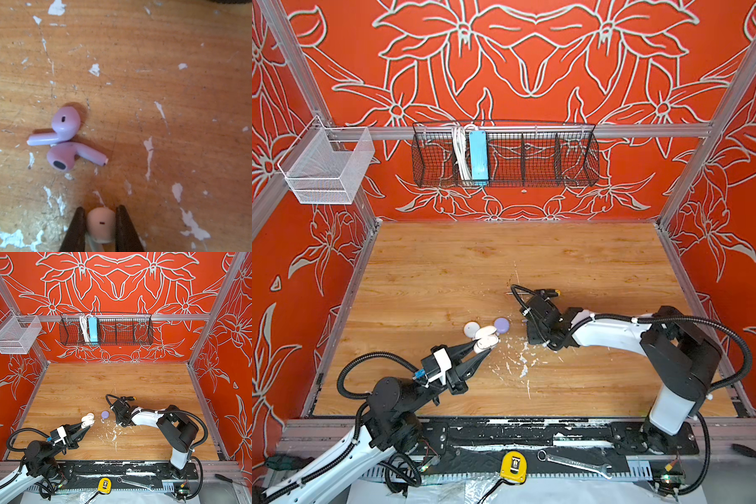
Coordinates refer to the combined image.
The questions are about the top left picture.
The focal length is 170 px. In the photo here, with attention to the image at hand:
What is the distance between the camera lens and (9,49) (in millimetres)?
94

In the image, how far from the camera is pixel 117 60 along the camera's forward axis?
0.099 m

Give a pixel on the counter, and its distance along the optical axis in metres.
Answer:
[219, 88], 0.104 metres

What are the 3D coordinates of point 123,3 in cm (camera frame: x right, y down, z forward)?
(-0.2, -6.8, 9.9)

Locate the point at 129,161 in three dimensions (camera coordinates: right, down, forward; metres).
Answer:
(0.001, 0.019, 0.101)

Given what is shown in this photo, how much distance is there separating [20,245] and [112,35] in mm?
129

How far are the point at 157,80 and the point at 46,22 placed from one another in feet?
0.244

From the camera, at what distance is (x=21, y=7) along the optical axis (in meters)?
0.094

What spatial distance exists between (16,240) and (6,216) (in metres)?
0.015

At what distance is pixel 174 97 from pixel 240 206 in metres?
0.067

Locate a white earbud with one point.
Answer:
(101, 224)

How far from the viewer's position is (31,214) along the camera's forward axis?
0.320 ft

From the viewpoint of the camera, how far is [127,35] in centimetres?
10.0

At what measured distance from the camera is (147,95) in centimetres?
10.1

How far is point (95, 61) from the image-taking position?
0.098m

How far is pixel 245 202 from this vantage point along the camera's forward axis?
10.7 centimetres
